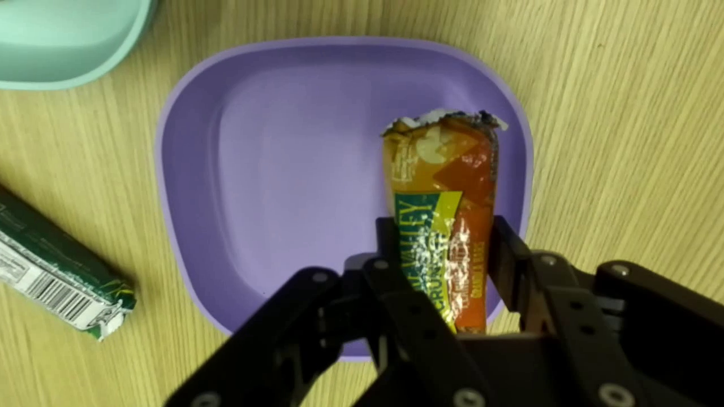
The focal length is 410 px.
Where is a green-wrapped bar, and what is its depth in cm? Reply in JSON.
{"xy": [59, 263], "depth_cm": 24.9}
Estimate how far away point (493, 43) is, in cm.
20.6
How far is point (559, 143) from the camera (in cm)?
22.5
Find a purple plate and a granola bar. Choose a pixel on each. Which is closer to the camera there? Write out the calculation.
Purple plate: pixel (293, 163), depth ≈ 23.7 cm
Granola bar: pixel (438, 161), depth ≈ 15.2 cm
Depths: 15.2 < 23.7
Answer: granola bar
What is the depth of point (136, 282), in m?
0.282
